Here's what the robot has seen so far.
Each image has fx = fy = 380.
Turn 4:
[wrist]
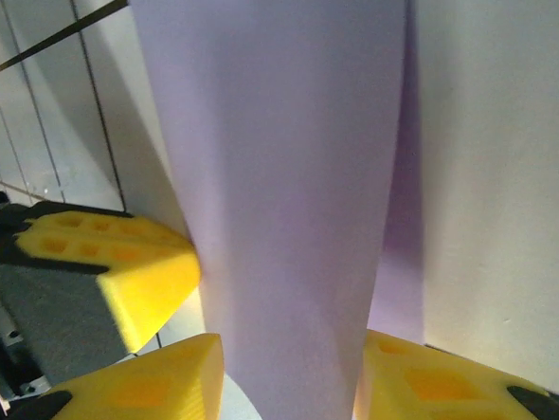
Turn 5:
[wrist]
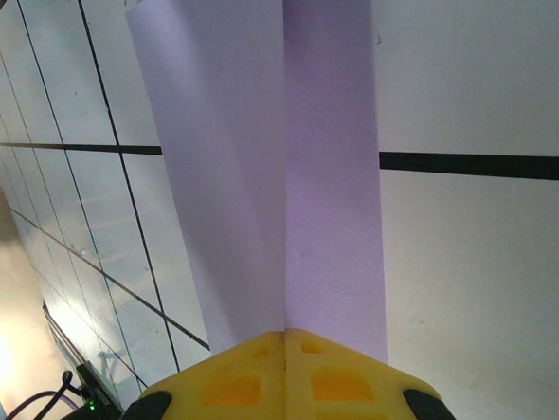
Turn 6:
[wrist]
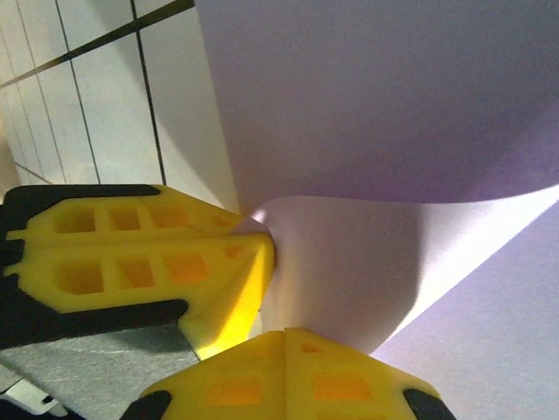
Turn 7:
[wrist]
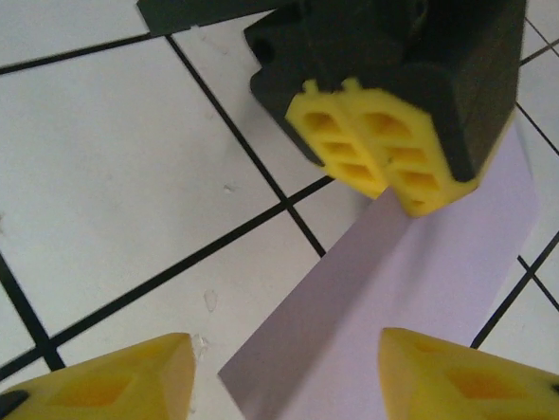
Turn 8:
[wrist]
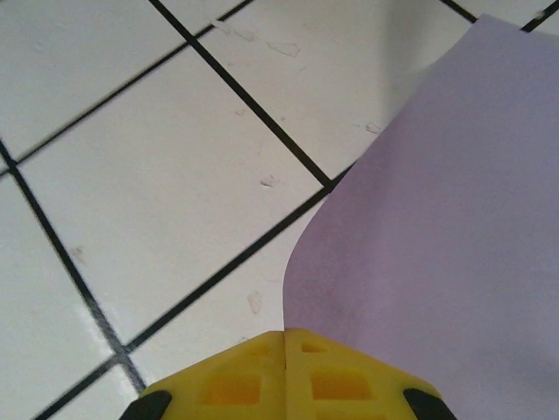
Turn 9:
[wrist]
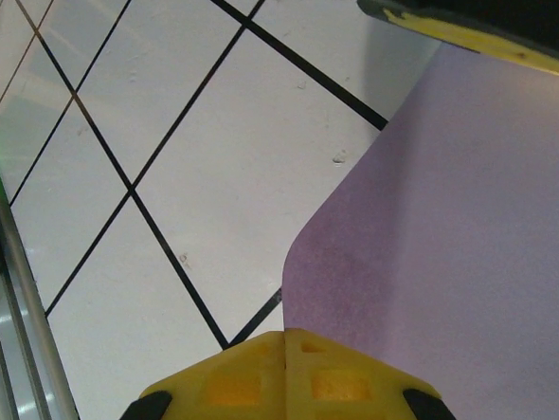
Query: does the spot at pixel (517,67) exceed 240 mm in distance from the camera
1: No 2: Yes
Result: 1
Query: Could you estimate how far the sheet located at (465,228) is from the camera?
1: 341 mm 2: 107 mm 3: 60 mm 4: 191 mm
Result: 2
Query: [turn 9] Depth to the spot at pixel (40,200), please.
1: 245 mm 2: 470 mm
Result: 1
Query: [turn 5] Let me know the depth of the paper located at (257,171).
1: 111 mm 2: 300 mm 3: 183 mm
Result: 1
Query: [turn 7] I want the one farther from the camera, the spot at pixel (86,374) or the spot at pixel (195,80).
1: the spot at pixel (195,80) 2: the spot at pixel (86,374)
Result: 1
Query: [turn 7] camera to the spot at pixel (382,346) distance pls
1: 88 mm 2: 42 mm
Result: 1
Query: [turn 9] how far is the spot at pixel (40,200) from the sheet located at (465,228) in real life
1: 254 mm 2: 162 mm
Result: 1
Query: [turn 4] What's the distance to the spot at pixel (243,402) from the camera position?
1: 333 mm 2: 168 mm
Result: 2
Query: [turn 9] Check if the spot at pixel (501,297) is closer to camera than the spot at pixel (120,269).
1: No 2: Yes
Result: 2
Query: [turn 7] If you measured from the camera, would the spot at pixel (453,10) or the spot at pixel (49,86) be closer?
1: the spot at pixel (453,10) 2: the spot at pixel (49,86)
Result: 1
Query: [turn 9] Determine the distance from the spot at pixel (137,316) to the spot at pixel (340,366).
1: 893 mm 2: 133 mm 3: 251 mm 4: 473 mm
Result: 2
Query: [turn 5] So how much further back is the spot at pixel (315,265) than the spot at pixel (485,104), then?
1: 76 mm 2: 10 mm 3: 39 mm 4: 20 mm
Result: 3
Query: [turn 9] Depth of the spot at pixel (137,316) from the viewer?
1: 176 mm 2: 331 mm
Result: 1
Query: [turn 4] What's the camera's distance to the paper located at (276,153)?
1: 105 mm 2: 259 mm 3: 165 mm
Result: 1
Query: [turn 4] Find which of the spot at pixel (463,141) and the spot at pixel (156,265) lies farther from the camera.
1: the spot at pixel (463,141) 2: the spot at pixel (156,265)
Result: 2
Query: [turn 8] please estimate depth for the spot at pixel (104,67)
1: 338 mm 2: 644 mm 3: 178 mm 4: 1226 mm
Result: 3
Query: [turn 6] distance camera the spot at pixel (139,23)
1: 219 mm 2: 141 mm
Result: 2
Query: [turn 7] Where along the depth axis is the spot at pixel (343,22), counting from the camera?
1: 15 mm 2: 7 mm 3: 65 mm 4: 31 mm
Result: 3
